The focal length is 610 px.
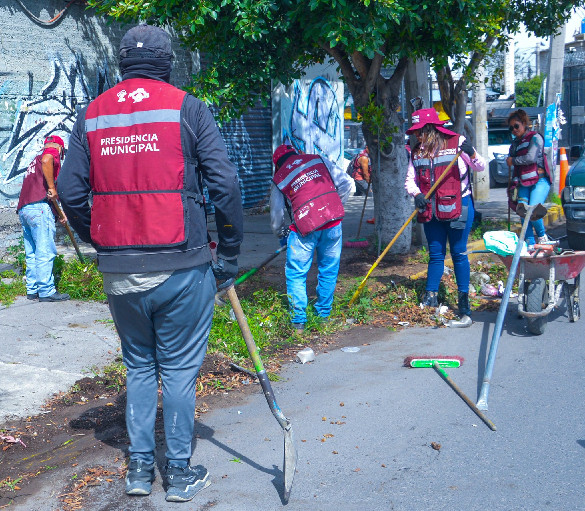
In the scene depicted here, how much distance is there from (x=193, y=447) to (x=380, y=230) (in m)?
4.90

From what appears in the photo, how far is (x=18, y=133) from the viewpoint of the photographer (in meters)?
8.35

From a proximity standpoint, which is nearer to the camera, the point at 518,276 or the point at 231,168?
the point at 231,168

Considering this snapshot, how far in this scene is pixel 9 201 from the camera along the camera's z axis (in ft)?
27.5

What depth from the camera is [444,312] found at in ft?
19.9

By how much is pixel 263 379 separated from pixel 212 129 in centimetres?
131

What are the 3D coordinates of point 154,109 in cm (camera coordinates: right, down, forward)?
(-63, -66, 279)

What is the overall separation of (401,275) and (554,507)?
15.0 ft

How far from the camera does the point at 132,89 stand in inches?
112

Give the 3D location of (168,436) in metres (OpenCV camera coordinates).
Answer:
(-0.61, 0.88, 2.98)

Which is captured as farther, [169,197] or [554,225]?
[554,225]

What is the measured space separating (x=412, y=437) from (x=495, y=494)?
697 millimetres

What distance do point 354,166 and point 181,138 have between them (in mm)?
11458

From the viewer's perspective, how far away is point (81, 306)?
646 cm

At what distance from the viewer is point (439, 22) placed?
597 cm

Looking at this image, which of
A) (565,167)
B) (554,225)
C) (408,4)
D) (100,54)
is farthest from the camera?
(565,167)

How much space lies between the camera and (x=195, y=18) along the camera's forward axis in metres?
5.54

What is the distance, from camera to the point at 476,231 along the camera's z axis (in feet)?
31.8

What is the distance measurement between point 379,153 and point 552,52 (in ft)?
25.4

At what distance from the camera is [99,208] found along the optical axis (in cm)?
289

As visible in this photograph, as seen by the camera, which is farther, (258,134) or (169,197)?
(258,134)

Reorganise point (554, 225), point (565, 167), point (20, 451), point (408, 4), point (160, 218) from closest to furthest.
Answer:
point (160, 218), point (20, 451), point (408, 4), point (554, 225), point (565, 167)

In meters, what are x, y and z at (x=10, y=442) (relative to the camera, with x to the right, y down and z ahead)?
(-1.64, 1.08, 3.56)
